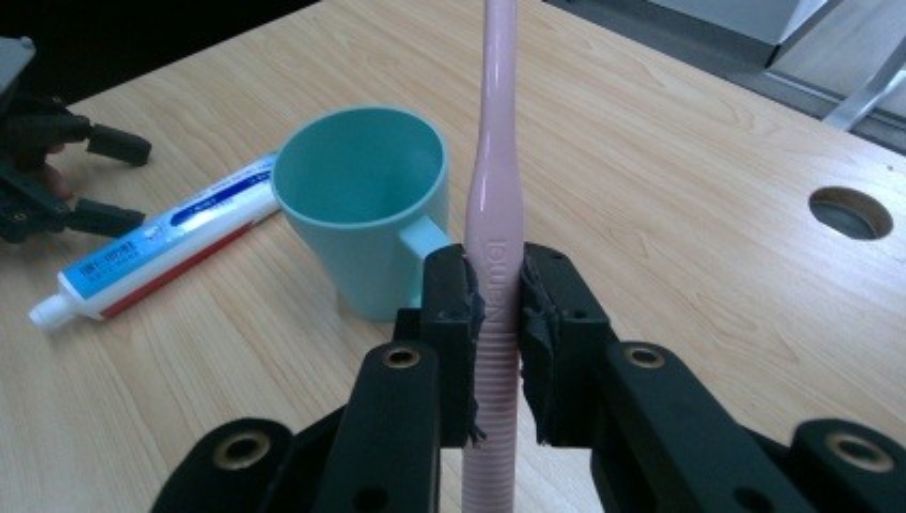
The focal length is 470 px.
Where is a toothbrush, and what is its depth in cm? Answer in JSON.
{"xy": [492, 201], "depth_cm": 9.5}
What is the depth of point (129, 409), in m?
0.262
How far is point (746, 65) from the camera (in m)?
1.412
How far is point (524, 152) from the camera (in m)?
0.371
